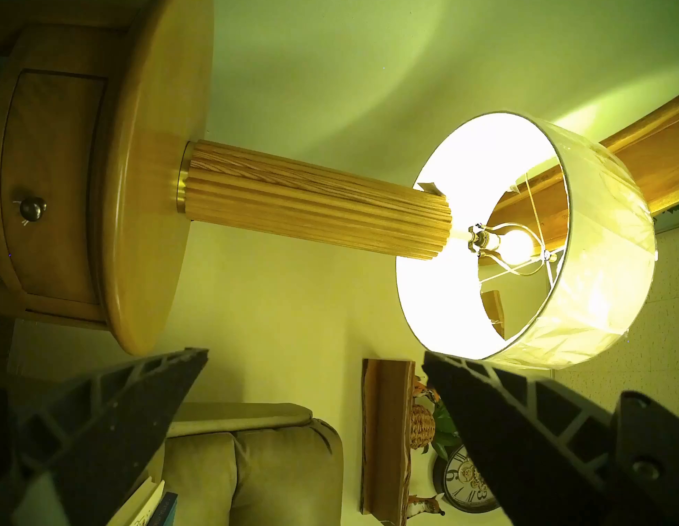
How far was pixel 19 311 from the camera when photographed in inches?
11.73

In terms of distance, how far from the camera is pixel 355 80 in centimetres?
72.0

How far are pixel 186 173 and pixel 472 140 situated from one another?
555mm

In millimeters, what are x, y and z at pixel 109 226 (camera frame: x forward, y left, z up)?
(227, 169, 27)

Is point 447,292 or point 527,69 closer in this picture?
point 527,69

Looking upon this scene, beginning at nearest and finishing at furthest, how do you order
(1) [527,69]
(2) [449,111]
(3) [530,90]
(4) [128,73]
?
(4) [128,73], (1) [527,69], (3) [530,90], (2) [449,111]

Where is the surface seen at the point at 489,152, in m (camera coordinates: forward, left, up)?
(0.708, -0.321, 0.235)

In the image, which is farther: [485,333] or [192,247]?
[192,247]

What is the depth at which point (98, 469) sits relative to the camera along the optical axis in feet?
0.20

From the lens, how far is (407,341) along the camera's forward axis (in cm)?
148.2

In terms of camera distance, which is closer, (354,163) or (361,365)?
(354,163)

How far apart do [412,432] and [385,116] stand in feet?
3.48

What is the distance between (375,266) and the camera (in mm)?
1510

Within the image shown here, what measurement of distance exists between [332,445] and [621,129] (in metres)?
1.09

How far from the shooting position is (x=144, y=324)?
361mm

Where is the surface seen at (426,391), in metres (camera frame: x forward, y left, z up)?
(1.254, -0.333, -0.481)

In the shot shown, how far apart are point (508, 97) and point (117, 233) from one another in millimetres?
828

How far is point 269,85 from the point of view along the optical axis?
29.15 inches

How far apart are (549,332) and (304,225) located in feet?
1.25

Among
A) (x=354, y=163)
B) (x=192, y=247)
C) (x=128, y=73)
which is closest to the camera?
(x=128, y=73)

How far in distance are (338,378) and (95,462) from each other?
1331 millimetres

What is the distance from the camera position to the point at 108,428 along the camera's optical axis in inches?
2.60

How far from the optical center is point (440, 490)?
133.1 cm
